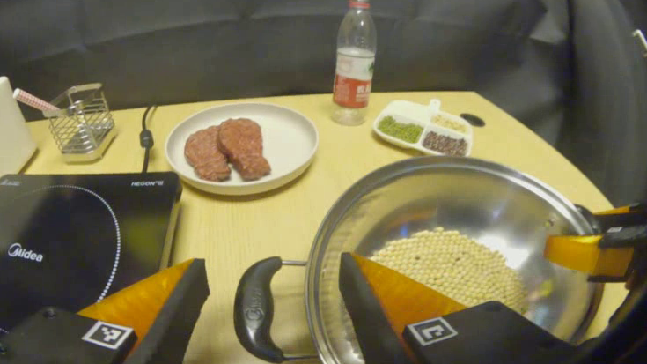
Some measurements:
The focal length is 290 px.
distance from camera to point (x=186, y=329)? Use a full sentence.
Relative to the camera, point (x=186, y=329) sits at a depth of 10.3 centimetres.
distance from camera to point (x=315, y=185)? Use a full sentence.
Relative to the camera, point (x=315, y=185) sits at a depth of 34.4 centimetres.
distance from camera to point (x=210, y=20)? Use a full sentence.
Relative to the camera, point (x=210, y=20) sits at a depth of 38.8 centimetres.
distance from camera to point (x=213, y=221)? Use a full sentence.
Relative to the camera, point (x=213, y=221) sits at a depth of 28.1 centimetres.
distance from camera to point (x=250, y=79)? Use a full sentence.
Relative to the camera, point (x=250, y=79) sits at a depth of 50.3 centimetres.
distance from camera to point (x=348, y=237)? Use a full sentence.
Relative to the camera, point (x=348, y=237) sits at a depth of 22.4 centimetres.
